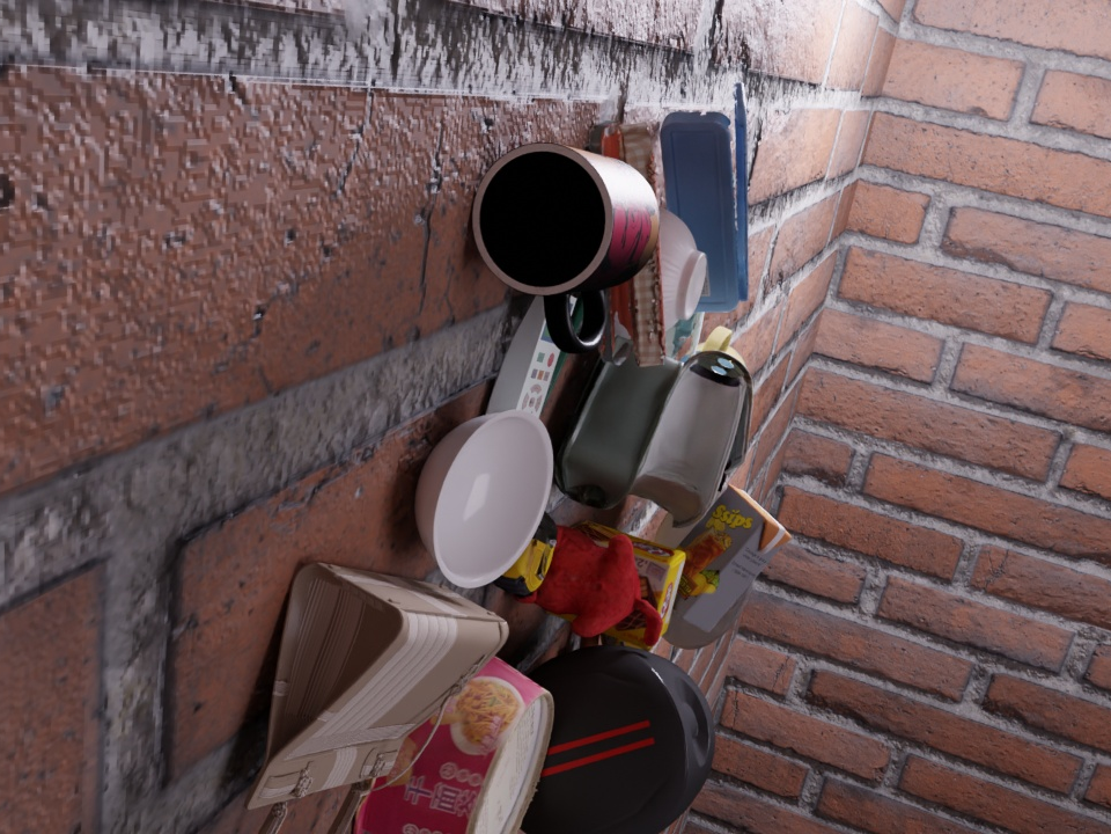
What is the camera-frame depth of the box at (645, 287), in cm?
77.9
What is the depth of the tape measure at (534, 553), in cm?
80.3
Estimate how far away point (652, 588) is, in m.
0.946
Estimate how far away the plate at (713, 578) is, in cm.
110.2
